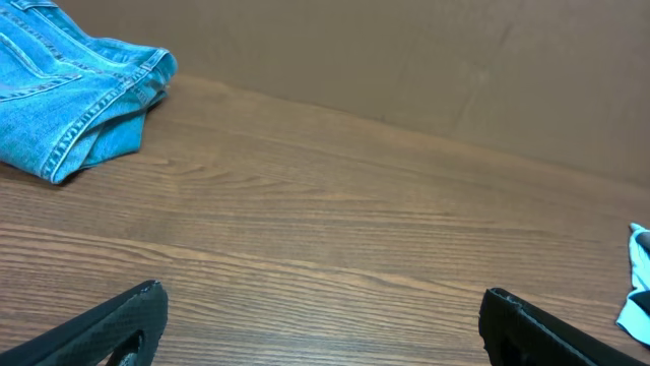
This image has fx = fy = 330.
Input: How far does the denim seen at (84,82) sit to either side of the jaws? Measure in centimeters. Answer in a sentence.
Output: Centering the tool tip on the denim seen at (84,82) calls for a sideways translation of 25.4 centimeters left.
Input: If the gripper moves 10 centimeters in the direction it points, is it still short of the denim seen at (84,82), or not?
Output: Yes
